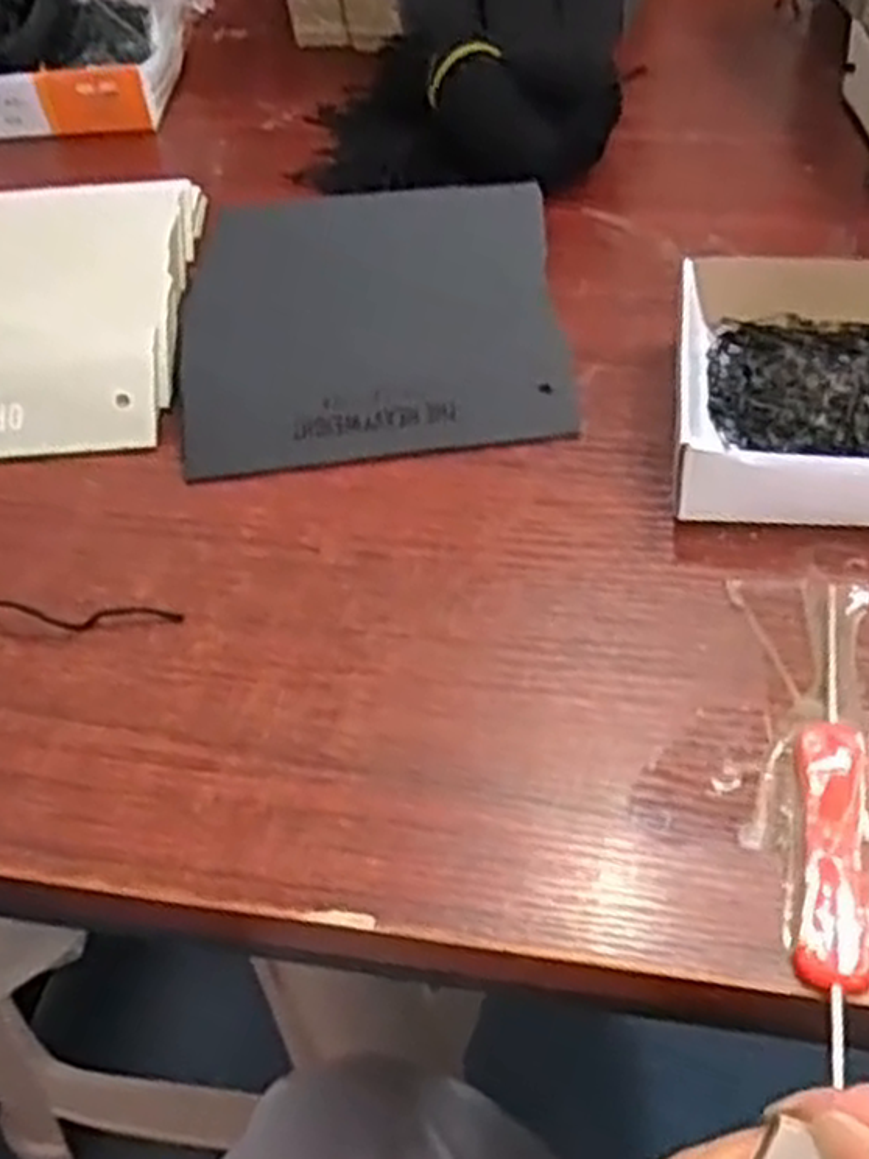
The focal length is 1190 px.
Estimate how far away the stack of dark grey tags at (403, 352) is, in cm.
41.7
